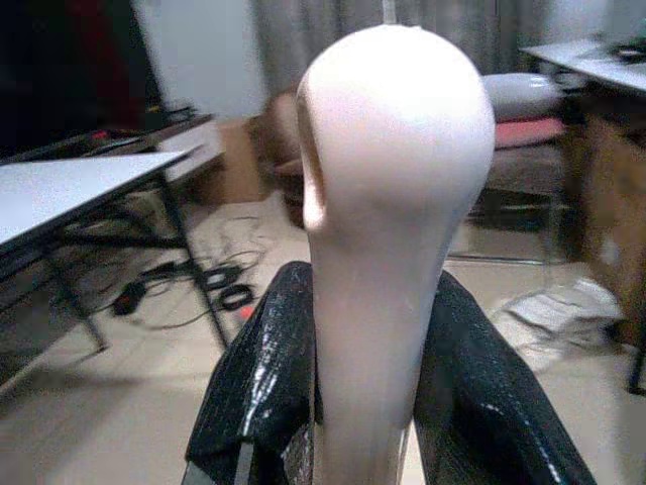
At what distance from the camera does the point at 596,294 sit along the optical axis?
1.123m

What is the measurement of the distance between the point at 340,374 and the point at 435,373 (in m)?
0.016

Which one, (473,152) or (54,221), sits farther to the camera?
(54,221)

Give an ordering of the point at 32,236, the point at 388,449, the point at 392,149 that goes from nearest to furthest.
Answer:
the point at 392,149
the point at 388,449
the point at 32,236

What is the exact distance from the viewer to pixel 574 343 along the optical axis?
1.103 meters

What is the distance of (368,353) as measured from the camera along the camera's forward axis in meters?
0.067

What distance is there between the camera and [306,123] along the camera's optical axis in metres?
0.062

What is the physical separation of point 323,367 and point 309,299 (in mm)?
13

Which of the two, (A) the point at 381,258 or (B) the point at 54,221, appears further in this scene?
(B) the point at 54,221

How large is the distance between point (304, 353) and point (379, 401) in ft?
0.064

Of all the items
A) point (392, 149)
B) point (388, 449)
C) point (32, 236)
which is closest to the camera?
point (392, 149)

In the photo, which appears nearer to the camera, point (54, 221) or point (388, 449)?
point (388, 449)

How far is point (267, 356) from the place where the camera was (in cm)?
6.1

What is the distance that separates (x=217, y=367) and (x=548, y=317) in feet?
4.035

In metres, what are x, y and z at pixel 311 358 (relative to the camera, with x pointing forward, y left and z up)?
(0.064, 0.002, -0.018)

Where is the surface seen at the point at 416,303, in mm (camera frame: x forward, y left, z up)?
(63, -14, -10)

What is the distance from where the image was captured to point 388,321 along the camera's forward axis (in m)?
0.063

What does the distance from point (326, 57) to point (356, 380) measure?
0.053 metres

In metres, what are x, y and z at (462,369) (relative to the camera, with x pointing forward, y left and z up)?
(0.062, -0.021, -0.019)

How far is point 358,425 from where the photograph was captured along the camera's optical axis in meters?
0.077

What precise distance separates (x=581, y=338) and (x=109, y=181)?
1250 millimetres

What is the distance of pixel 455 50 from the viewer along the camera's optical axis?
0.216 ft

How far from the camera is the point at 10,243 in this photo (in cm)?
70.8
